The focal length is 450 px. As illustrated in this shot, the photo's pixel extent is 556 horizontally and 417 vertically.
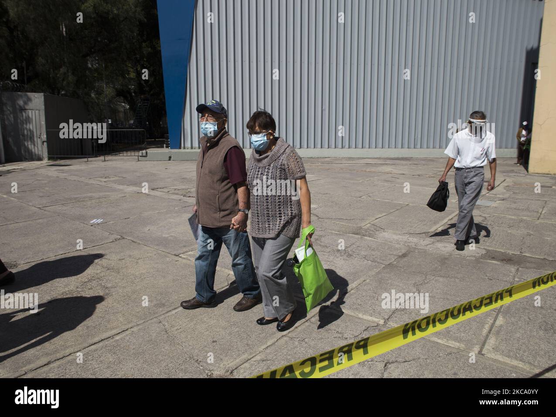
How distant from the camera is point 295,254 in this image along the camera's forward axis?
11.8 ft

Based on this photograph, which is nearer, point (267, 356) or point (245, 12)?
point (267, 356)

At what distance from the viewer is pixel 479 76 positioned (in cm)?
1765

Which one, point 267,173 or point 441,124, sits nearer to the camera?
point 267,173

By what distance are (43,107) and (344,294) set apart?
16.3 metres

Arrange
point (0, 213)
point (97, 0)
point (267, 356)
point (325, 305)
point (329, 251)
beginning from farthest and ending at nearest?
point (97, 0) → point (0, 213) → point (329, 251) → point (325, 305) → point (267, 356)

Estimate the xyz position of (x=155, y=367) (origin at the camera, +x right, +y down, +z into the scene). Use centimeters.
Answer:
(-89, 115, 323)

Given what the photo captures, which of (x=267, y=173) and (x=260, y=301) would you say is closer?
(x=267, y=173)

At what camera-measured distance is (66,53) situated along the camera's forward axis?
765 inches

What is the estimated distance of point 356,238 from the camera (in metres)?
6.53

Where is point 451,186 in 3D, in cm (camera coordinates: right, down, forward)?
(419, -52, 1083)

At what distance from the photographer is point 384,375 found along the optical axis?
3.13m

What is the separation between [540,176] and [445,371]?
1189 cm

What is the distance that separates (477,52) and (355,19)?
16.3 feet

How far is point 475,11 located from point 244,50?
29.5 ft

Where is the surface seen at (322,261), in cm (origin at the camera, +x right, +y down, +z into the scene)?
(55, 66, 552)

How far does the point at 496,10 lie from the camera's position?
1726 centimetres

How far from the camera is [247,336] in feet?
12.2

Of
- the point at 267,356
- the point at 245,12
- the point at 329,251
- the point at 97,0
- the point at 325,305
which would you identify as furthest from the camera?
the point at 97,0

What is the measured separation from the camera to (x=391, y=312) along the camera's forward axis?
416 centimetres

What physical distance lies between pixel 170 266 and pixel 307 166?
990 cm

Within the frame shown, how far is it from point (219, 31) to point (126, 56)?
8.43 meters

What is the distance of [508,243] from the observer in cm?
630
